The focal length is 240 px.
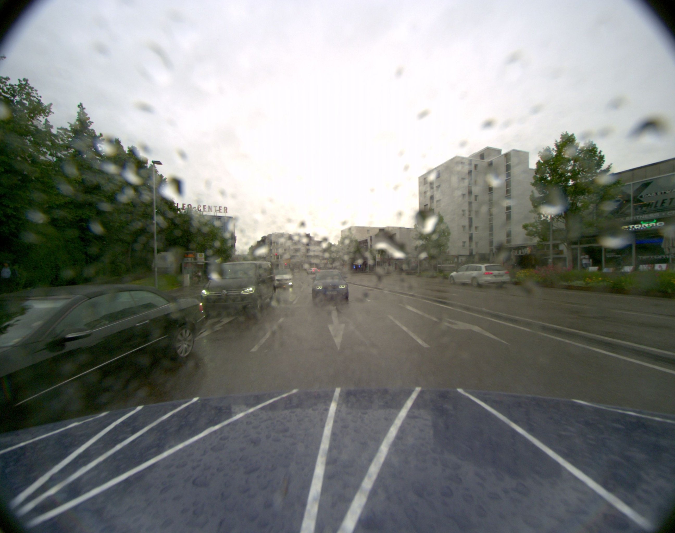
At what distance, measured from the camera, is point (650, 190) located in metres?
16.7

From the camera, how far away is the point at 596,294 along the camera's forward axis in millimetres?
10464

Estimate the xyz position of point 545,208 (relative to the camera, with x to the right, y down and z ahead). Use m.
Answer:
(16.53, -4.87, 18.97)

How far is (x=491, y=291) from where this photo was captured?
43.2 ft

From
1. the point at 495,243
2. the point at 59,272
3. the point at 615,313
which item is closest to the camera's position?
the point at 615,313

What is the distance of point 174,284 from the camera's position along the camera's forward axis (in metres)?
22.1

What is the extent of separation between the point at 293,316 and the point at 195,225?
29868 millimetres

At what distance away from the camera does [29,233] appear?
13.3 meters

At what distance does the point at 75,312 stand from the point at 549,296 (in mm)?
14563

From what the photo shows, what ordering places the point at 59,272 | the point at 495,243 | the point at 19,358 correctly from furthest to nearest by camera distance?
the point at 495,243 > the point at 59,272 > the point at 19,358

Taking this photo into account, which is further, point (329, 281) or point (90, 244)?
point (90, 244)

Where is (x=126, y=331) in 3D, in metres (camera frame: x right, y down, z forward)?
(-2.82, 0.82, 3.14)

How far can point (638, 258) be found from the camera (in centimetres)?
1735

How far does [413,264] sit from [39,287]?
48.8 meters

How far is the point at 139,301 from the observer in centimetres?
361

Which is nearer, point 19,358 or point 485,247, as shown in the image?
point 19,358

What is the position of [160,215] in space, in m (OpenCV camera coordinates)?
(-20.67, -6.24, 27.52)

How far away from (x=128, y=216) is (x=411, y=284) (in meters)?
28.7

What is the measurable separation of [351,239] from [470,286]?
150ft

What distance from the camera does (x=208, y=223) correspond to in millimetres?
35701

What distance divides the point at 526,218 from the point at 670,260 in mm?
26075

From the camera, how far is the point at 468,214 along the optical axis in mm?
41210

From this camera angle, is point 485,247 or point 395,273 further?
point 485,247
